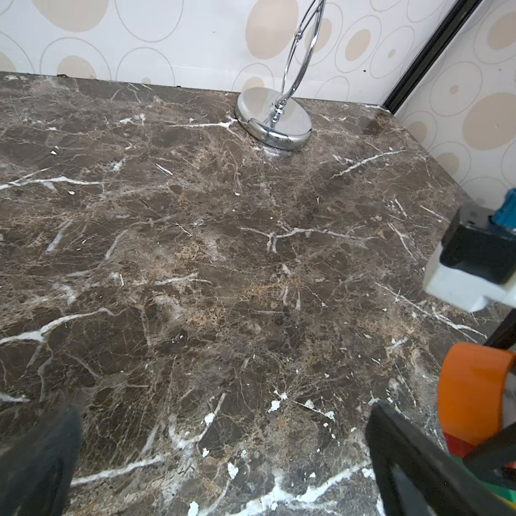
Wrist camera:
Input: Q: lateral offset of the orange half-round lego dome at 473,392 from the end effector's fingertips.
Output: Right 15.6 cm
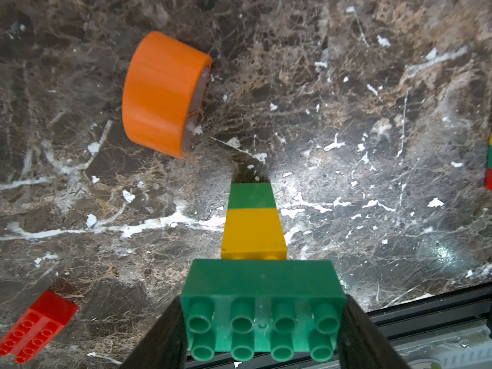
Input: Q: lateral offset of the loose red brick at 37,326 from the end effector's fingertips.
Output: Left 19.6 cm
